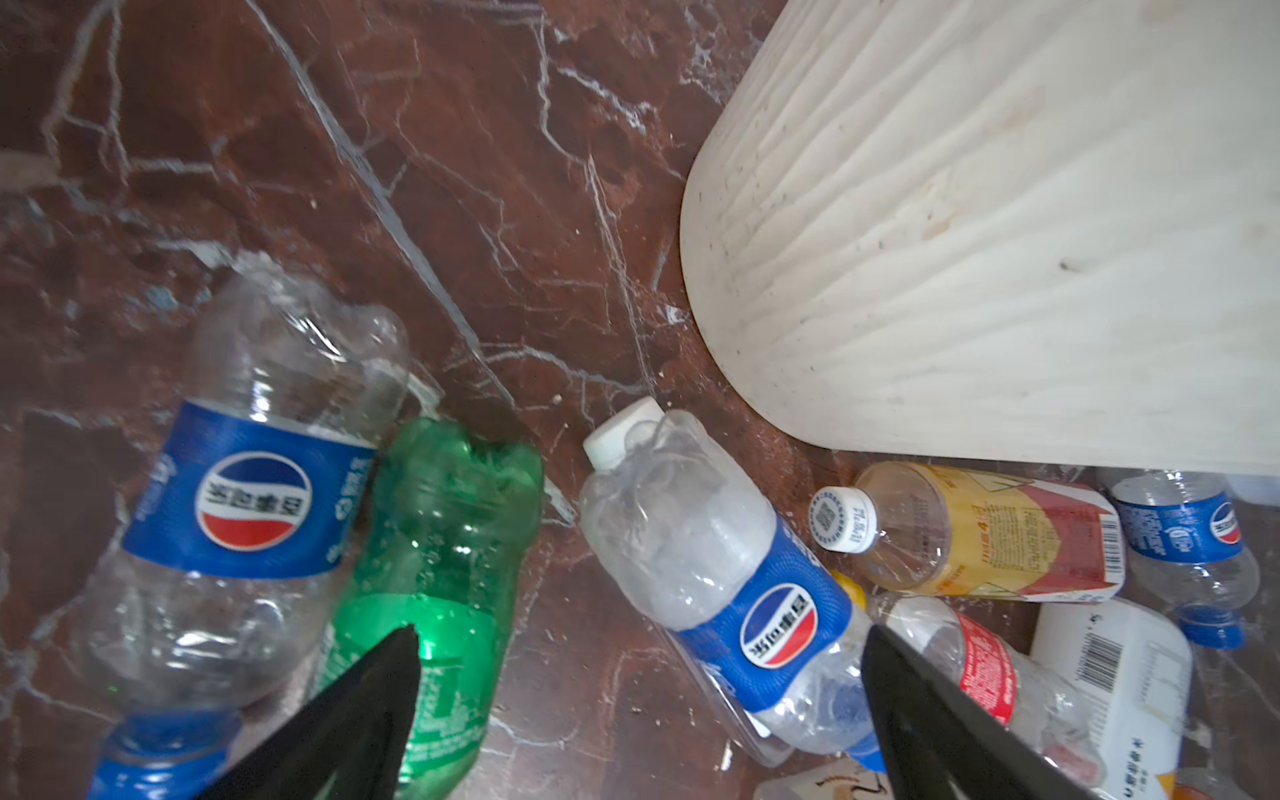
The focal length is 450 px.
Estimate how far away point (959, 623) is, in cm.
23.5
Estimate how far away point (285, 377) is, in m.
0.139
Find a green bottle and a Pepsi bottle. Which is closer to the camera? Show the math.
Green bottle: at (455, 487), depth ≈ 15.0 cm
Pepsi bottle: at (207, 607), depth ≈ 12.8 cm
Compare the depths: 12.8 < 15.0
Closer to the camera: Pepsi bottle
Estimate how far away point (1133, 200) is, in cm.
8.6
